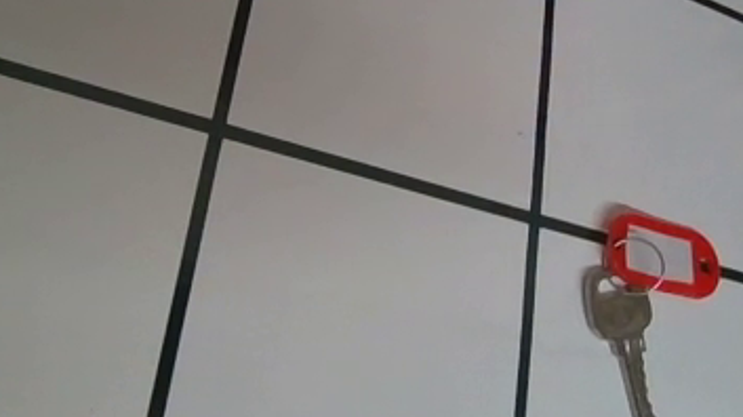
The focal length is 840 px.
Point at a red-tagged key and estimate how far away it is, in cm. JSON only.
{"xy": [661, 255], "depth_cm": 25.7}
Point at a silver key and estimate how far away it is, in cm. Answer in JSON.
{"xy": [619, 312], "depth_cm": 25.3}
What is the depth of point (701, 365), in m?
0.262
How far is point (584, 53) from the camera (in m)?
0.276
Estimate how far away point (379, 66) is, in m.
0.240
